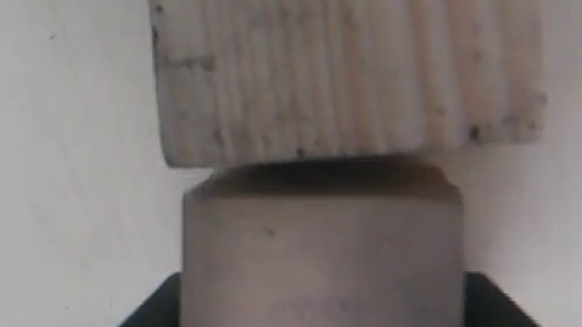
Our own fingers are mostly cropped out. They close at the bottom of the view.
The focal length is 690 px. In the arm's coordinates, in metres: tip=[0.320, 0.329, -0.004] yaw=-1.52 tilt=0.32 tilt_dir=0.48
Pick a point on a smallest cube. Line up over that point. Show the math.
Smallest cube: at (321, 319)
Going straight down, the gripper lands at: (322, 315)
Gap right in the image: about 0.003 m
Gap up in the image: about 0.009 m
Image right, in the arm's axes = (cos(yaw), sin(yaw)) = (cos(-1.52), sin(-1.52)) = (0.051, -0.999)
Image up, in the arm's axes = (-sin(yaw), cos(yaw)) = (0.999, 0.051)
Move = gap right * image right + gap up * image up = 0.003 * (0.051, -0.999) + 0.009 * (0.999, 0.051) = (0.009, -0.003) m
Goal = tip + move = (0.320, 0.329) + (0.009, -0.003) = (0.329, 0.326) m
Length of the move = sqrt(0.009^2 + (-0.003)^2) = 0.009 m
Lined up before the move (within 0.02 m)? 0.009 < 0.02, so yes
